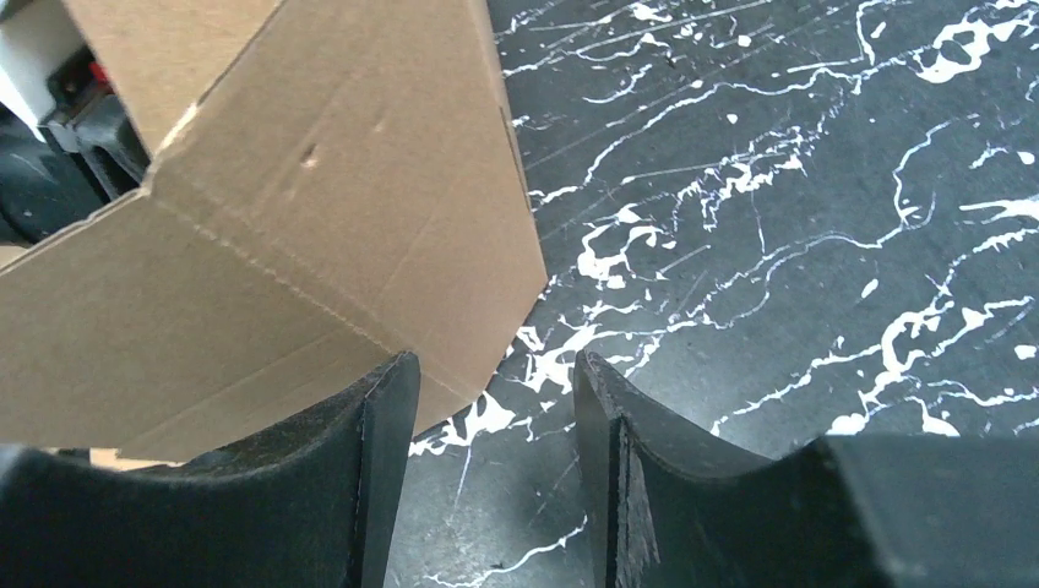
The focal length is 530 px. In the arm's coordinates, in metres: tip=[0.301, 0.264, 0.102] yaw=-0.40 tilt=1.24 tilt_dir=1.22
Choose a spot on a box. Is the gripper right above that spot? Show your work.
Box: at (315, 245)
Where the gripper would land: (531, 411)
Offset right in the image ~ -0.031 m
Offset up in the image ~ 0.017 m
Image right, in the arm's axes = (cos(yaw), sin(yaw)) = (cos(-0.40), sin(-0.40)) = (0.921, -0.389)
Image up, in the arm's axes = (-sin(yaw), cos(yaw)) = (0.389, 0.921)
Move = offset right * image right + offset up * image up = -0.031 * (0.921, -0.389) + 0.017 * (0.389, 0.921) = (-0.022, 0.028) m
Target = tip + move = (0.301, 0.264) + (-0.022, 0.028) = (0.279, 0.292) m
Length of the move = sqrt((-0.022)**2 + 0.028**2) = 0.036 m
Lined up (within 0.02 m)? 0.036 >= 0.02, so no
